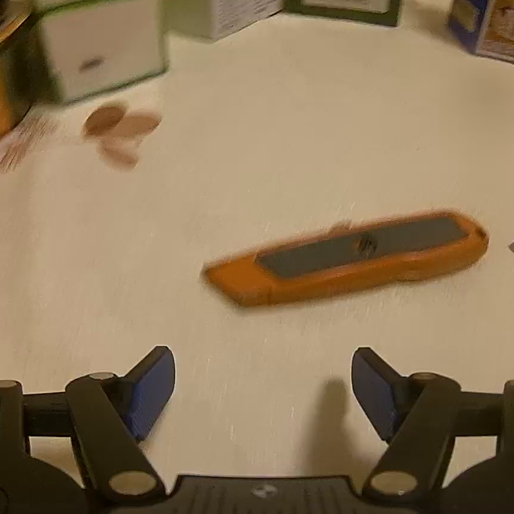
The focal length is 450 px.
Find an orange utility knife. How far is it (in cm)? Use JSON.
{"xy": [343, 259], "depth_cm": 20.4}
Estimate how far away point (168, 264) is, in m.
0.221
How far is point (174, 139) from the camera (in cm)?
29.1
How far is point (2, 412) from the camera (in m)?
0.074
